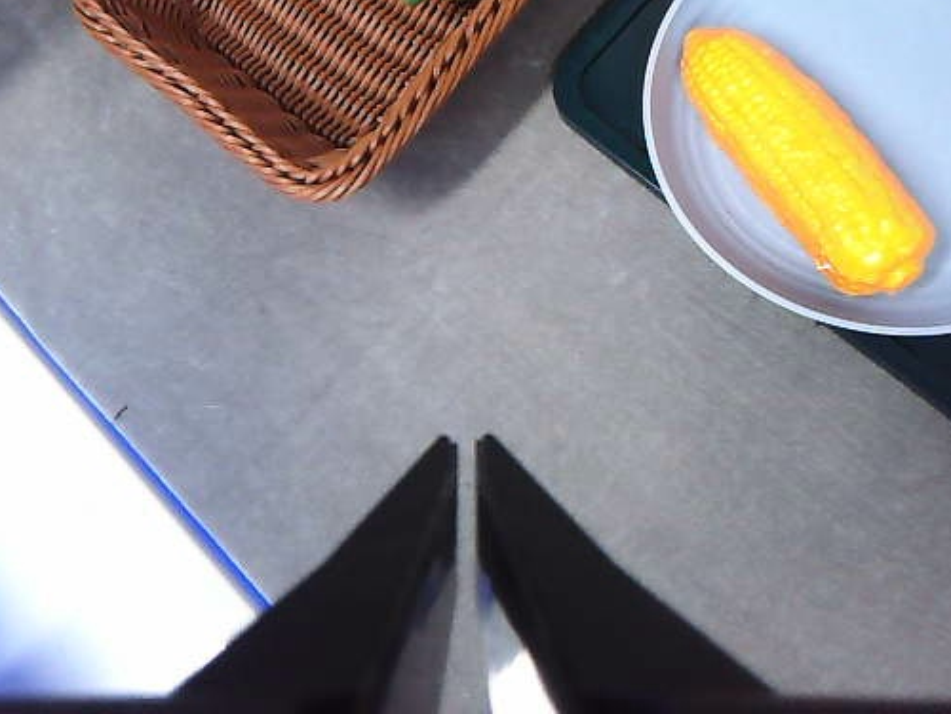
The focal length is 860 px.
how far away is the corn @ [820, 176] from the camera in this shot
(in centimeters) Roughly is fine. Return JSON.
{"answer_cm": 33}
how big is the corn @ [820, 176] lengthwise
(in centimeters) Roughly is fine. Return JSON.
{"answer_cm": 14}
